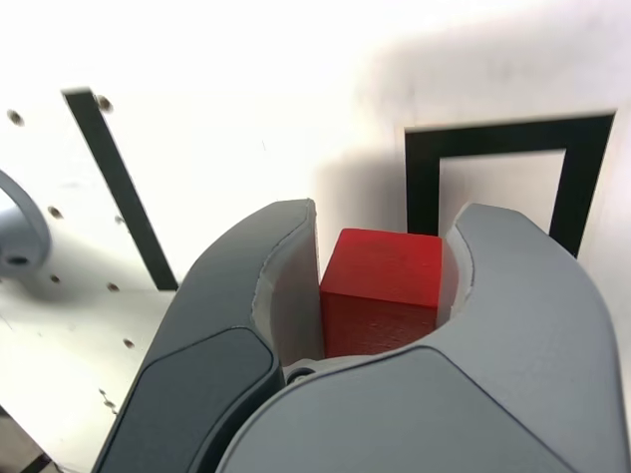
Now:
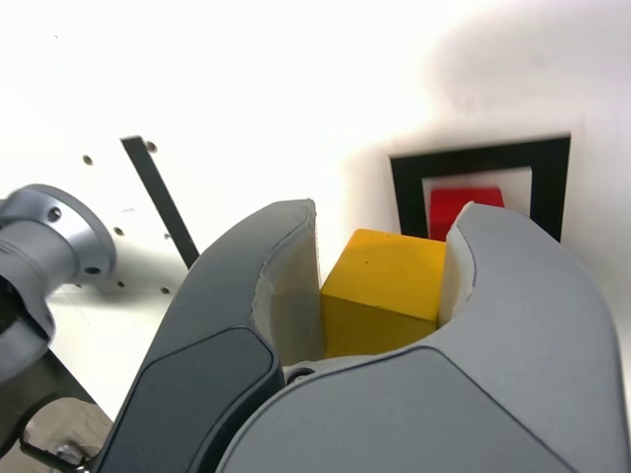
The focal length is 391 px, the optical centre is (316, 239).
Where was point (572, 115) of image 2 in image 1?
[620, 90]
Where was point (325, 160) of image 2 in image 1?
[326, 131]
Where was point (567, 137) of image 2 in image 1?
[610, 116]
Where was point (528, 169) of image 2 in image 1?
[562, 150]
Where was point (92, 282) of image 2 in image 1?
[16, 276]
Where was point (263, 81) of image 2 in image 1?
[258, 25]
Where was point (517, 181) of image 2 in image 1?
[547, 164]
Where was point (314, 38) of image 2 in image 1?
out of view
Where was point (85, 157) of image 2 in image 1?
[12, 113]
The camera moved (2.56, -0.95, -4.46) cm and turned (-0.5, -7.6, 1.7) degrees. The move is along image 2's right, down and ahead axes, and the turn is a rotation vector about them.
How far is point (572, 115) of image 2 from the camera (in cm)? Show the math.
Same point in image 1: (620, 90)
Lens distortion: small
Without the rotation = (620, 90) rotated by (0.5, 7.6, -1.7) degrees = (709, 56)
Disparity in x = 709 - 572 = 137 px
Pixels from centre = 709 - 316 = 393 px
Depth = (focal length · move right - pixels from centre · move ahead) / disparity = (391 · 2.56 - 393 · (-4.46)) / 137 = (1000.96 - (-1752.78)) / 137 = 2753.74 / 137 = 20.1 cm
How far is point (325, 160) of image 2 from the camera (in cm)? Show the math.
Same point in image 1: (326, 131)
Lens distortion: small
Without the rotation = (326, 131) rotated by (0.5, 7.6, -1.7) degrees = (375, 125)
Disparity in x = 375 - 325 = 50 px
Pixels from centre = 375 - 316 = 59 px
Depth = (focal length · move right - pixels from centre · move ahead) / disparity = (391 · 2.56 - 59 · (-4.46)) / 50 = (1000.96 - (-263.14)) / 50 = 1264.1 / 50 = 25.3 cm
